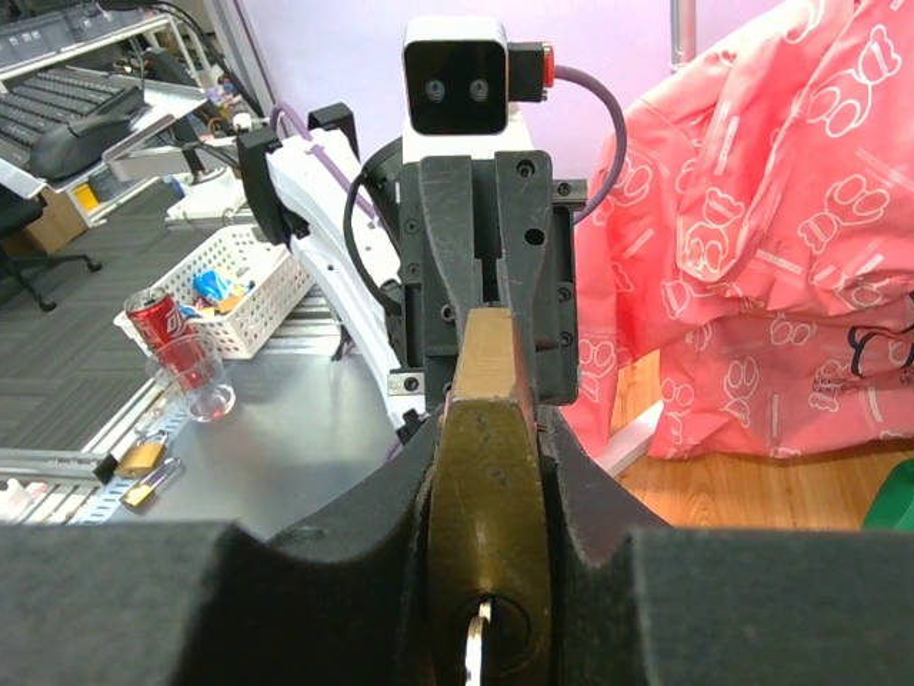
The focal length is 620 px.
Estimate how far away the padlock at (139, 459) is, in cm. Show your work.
True size ≈ 6.9 cm
Endpoints: (127, 476), (160, 433)
Apparent size = √((160 - 127)² + (476 - 433)²) = 54 px
Distance from the camera = focal length · true size / apparent size = 620 · 6.9 / 54 = 79.2 cm
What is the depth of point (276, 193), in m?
0.493
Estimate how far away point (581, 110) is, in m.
0.674
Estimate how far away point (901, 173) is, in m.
0.407
